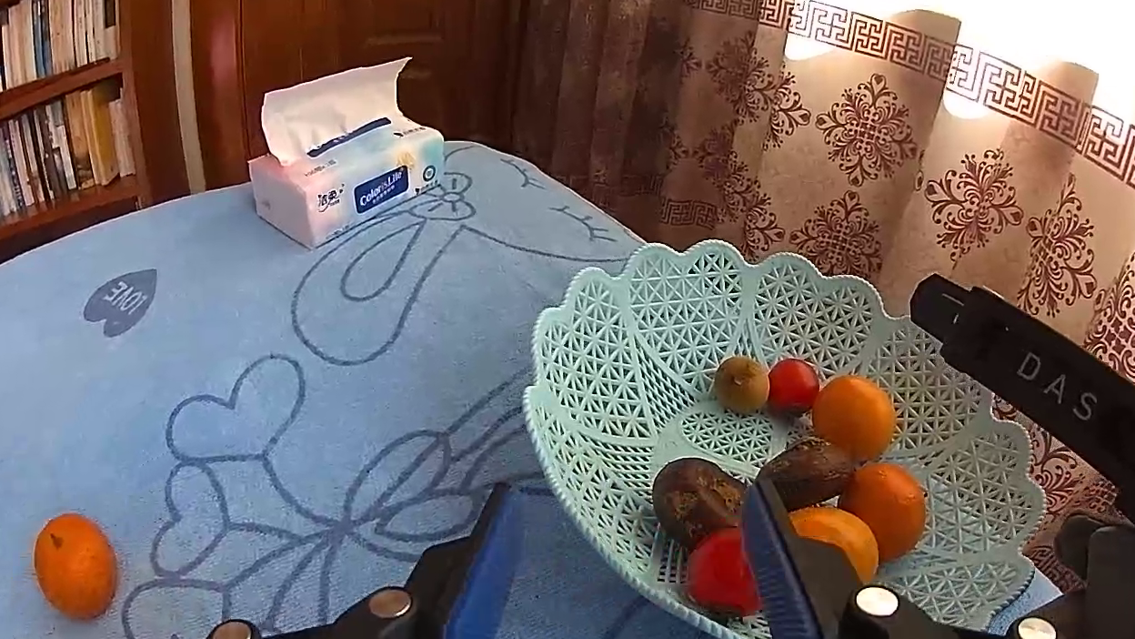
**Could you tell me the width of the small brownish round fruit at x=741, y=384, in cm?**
2.6 centimeters

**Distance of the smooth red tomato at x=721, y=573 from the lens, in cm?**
15.8 centimeters

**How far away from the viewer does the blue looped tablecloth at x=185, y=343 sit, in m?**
0.233 meters

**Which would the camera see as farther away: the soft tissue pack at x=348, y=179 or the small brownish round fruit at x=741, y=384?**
the soft tissue pack

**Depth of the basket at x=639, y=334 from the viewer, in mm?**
260 millimeters

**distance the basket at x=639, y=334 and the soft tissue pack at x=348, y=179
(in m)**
0.229 meters

